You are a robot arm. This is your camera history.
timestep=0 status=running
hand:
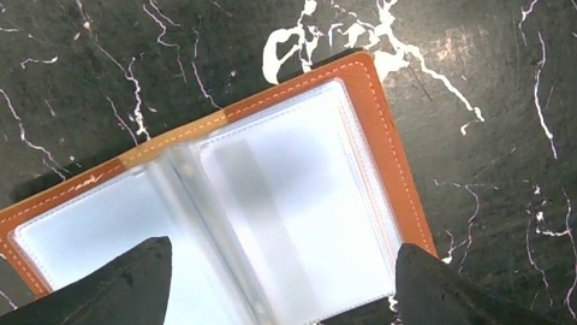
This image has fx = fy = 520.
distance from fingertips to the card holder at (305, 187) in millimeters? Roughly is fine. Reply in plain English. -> Approximately 54 millimetres.
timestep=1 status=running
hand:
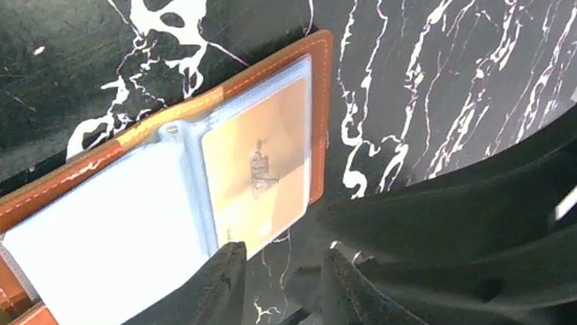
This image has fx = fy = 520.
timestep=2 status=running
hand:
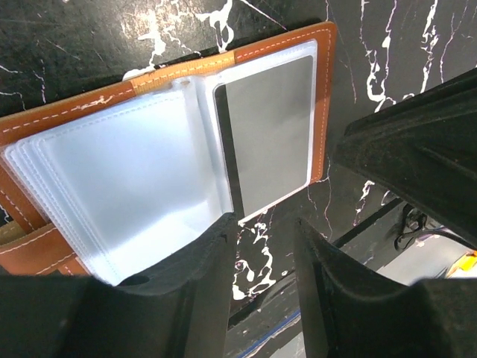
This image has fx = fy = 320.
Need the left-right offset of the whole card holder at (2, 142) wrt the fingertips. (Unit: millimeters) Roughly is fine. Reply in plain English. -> Estimate: 84 millimetres to the left.
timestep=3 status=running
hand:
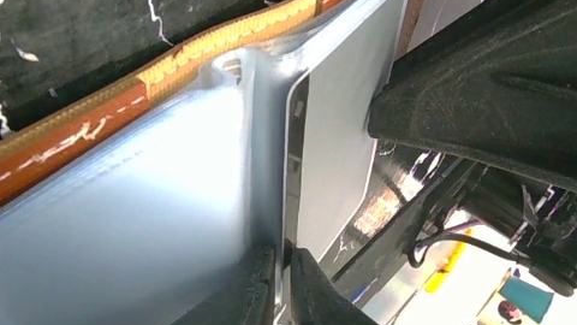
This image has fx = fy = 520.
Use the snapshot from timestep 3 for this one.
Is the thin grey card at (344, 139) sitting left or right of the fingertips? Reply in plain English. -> Should be right.
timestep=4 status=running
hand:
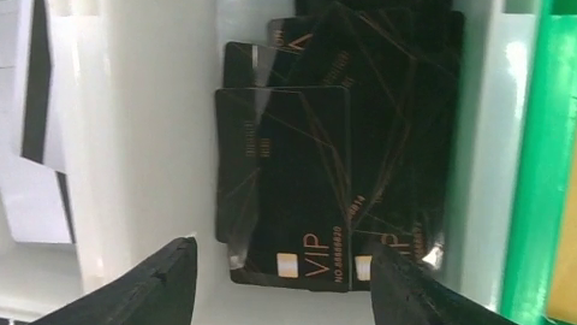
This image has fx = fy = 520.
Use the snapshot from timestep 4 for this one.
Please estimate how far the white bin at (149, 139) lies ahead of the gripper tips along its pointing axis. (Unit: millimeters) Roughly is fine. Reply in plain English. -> 41 millimetres from the fingertips.
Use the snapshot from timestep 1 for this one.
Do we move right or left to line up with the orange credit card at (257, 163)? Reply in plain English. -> Hmm, left.
